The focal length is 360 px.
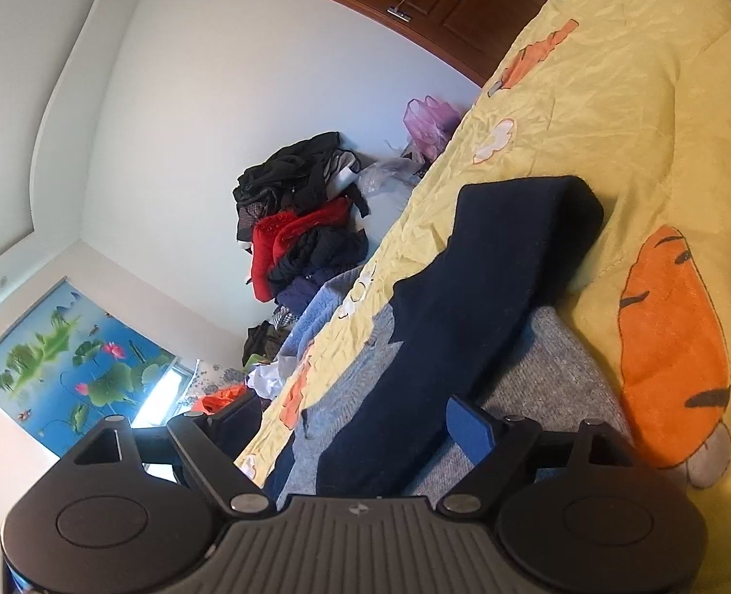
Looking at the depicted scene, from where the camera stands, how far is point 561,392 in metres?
0.113

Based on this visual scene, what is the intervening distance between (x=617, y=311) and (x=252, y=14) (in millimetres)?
2441

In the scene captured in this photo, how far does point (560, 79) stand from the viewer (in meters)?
0.239

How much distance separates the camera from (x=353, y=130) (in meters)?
2.028

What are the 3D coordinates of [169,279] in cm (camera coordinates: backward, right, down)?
(-275.1, -166.2, -16.2)

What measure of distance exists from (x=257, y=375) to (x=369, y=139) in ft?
5.454

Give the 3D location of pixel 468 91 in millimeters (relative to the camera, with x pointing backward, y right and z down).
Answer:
(-1814, 605, -1209)

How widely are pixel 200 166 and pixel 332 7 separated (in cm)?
137.6

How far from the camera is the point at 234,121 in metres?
2.020

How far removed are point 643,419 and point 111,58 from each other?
3107 mm

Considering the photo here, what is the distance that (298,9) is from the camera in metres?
1.613

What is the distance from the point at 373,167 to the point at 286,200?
479 mm

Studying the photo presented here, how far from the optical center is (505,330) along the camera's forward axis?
0.154 meters

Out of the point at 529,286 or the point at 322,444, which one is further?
the point at 322,444

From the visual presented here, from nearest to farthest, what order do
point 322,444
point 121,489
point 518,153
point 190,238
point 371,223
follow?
1. point 121,489
2. point 518,153
3. point 322,444
4. point 371,223
5. point 190,238

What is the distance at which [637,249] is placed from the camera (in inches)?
4.23

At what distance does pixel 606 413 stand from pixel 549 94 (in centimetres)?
27.9

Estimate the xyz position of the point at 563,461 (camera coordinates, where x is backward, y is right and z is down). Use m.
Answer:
(-0.076, 0.052, 0.042)

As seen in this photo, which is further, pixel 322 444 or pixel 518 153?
pixel 322 444

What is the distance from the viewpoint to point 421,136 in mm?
1715

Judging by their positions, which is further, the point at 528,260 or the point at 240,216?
the point at 240,216

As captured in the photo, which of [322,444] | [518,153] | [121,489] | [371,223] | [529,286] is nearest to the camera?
[121,489]

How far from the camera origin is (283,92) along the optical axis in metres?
1.914
